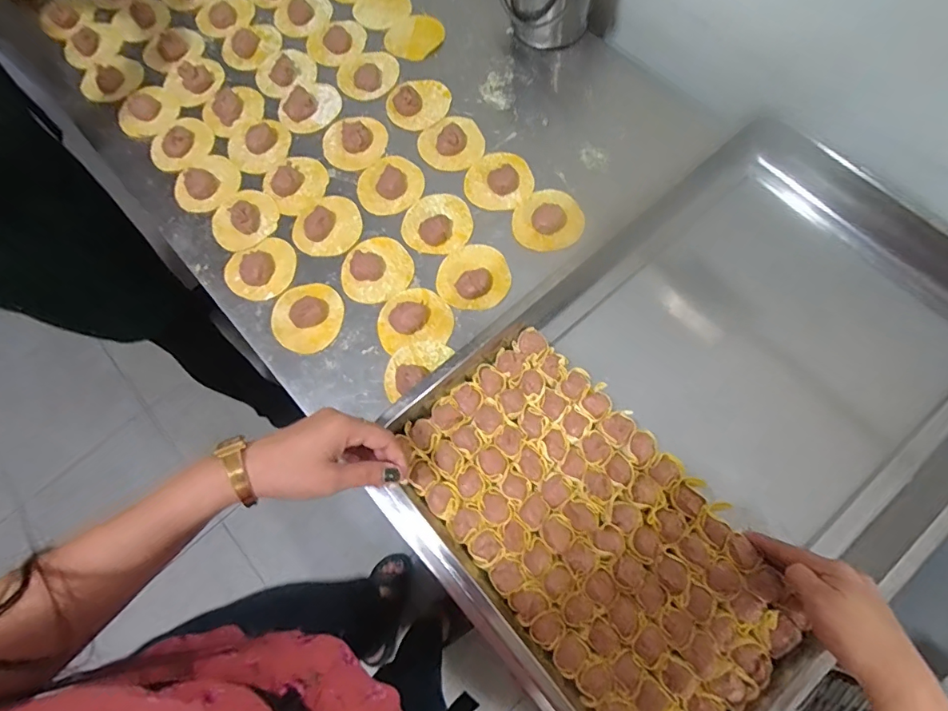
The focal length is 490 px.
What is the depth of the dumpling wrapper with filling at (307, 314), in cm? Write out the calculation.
Edge pixels: (270, 318), (343, 318)
Physical size ≈ 8.3 cm
Size in the image = 343 - 270 = 73 px
Depth = focal length · physical size / size in the image = 490 · 8.3 / 73 = 55.7 cm
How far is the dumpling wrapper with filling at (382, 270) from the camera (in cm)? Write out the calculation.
Edge pixels: (341, 270), (414, 270)
Physical size ≈ 8.5 cm
Size in the image = 414 - 341 = 73 px
Depth = focal length · physical size / size in the image = 490 · 8.5 / 73 = 57.1 cm
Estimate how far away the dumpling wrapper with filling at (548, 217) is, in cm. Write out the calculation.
Edge pixels: (511, 220), (585, 220)
Physical size ≈ 8.7 cm
Size in the image = 585 - 511 = 74 px
Depth = focal length · physical size / size in the image = 490 · 8.7 / 74 = 57.6 cm
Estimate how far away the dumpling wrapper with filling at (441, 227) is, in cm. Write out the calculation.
Edge pixels: (401, 224), (474, 224)
Physical size ≈ 8.6 cm
Size in the image = 474 - 401 = 73 px
Depth = focal length · physical size / size in the image = 490 · 8.6 / 73 = 57.7 cm
